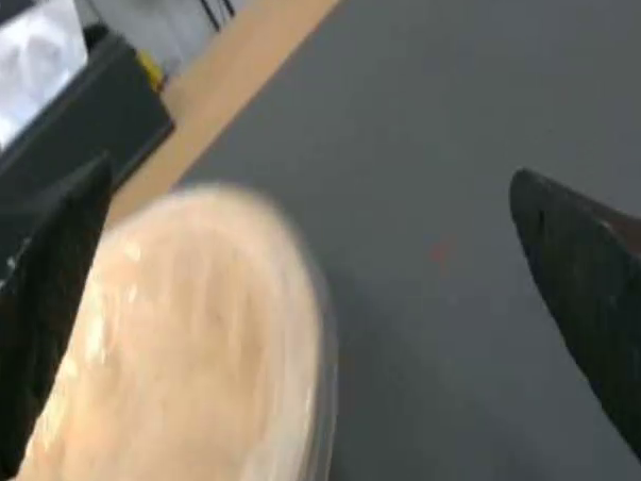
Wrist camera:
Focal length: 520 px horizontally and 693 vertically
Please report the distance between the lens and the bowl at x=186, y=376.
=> 221 millimeters
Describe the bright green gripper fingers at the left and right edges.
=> The gripper fingers at the edges are black, not bright green.
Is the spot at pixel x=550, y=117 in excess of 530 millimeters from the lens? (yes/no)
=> No
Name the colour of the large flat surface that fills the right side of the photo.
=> The large flat surface is dark grey.
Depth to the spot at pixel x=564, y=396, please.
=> 165 millimeters
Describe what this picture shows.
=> A blurry close-up from a gripper camera shows a rounded, pale peach-coloured object with a shiny surface on a flat work surface, with two gripper fingers at the sides and some clutter in the top left corner.
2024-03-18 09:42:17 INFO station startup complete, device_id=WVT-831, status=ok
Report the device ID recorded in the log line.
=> The device ID in the log line is WVT-831.
